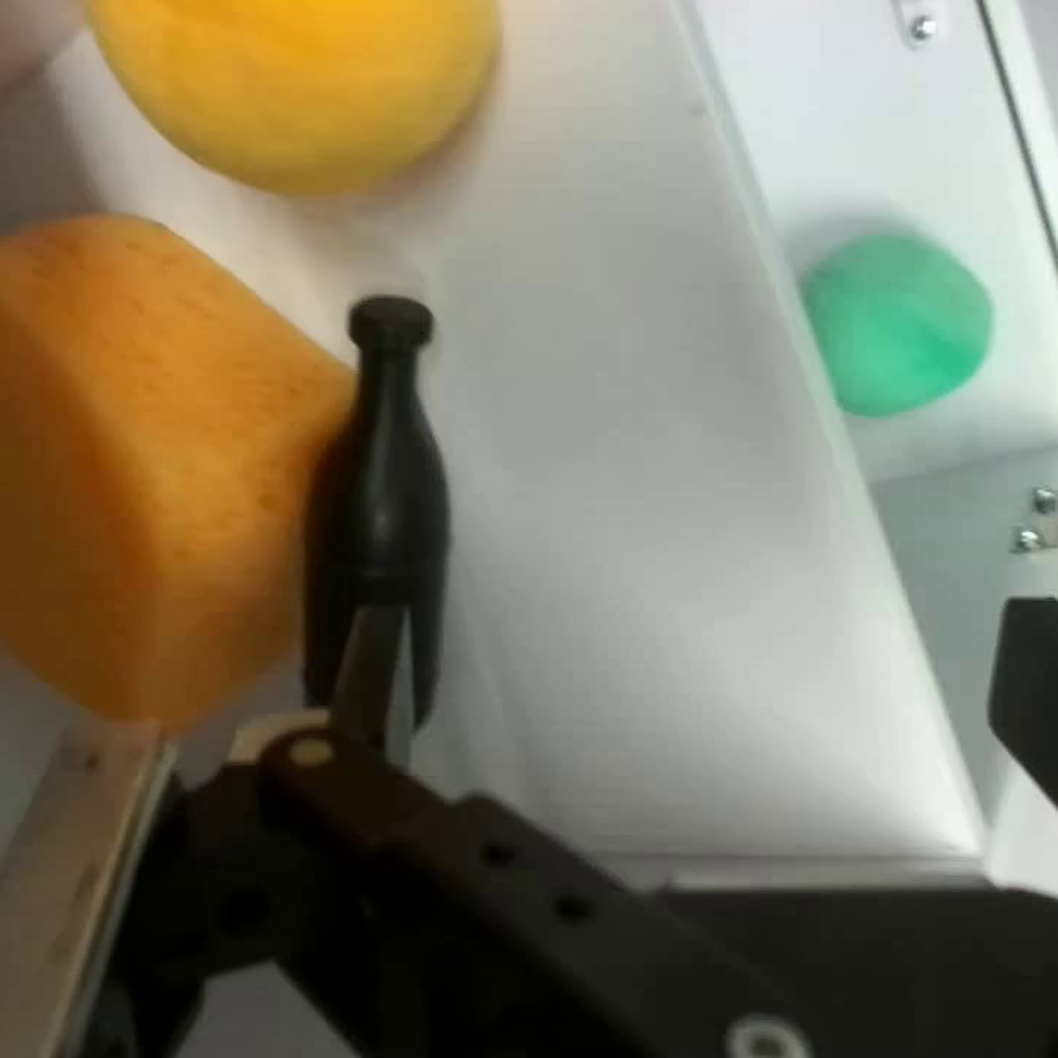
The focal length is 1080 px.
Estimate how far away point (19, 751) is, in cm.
34.1
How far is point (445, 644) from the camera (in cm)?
27.2
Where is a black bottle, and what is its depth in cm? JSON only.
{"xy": [381, 498], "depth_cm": 22.9}
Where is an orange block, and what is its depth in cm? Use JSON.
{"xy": [131, 454], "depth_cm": 21.5}
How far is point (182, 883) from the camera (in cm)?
11.0
